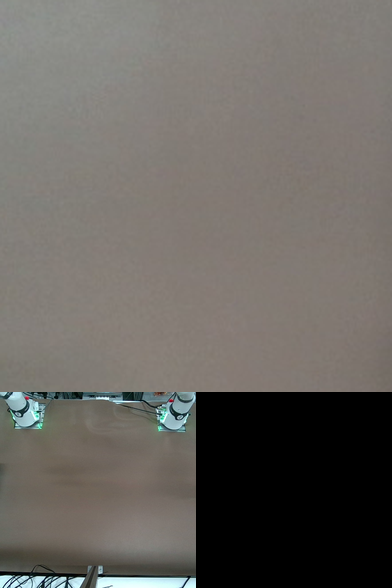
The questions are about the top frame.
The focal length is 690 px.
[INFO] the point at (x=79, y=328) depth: 54.5 cm.
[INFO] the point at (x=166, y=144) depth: 51.2 cm.
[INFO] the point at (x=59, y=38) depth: 51.3 cm.
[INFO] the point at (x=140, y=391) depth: 54.5 cm.
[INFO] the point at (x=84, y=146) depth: 52.2 cm.
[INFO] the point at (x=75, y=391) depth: 55.4 cm.
